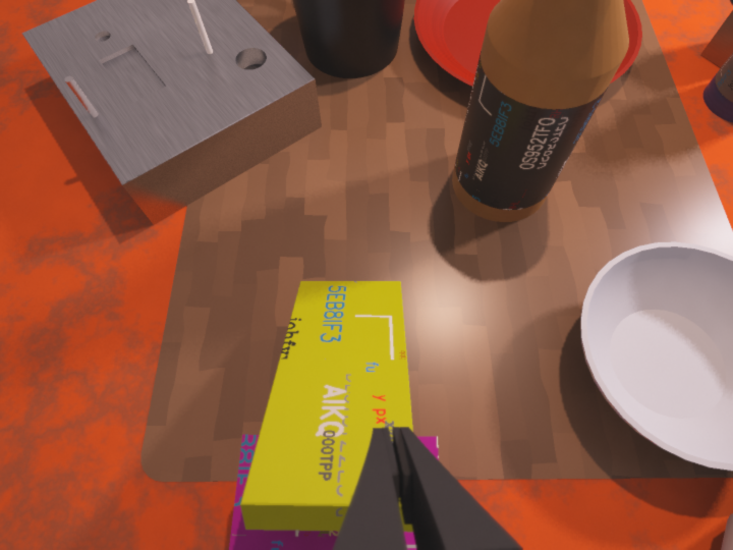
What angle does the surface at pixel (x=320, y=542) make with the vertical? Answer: 90°
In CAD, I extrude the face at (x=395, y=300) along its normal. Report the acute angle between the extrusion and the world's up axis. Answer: 34°
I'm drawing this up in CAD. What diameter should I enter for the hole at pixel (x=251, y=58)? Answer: 0.9 inches
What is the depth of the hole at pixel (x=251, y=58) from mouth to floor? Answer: 0.5 inches
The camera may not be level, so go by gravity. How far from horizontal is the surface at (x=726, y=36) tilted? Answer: 90°
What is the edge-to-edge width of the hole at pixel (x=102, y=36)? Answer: 0.4 inches
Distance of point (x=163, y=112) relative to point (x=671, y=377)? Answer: 13.9 inches
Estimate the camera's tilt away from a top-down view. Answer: 26°
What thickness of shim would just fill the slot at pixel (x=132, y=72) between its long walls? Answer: 1.0 inches
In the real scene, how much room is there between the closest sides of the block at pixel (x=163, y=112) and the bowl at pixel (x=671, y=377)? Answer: 8.6 inches
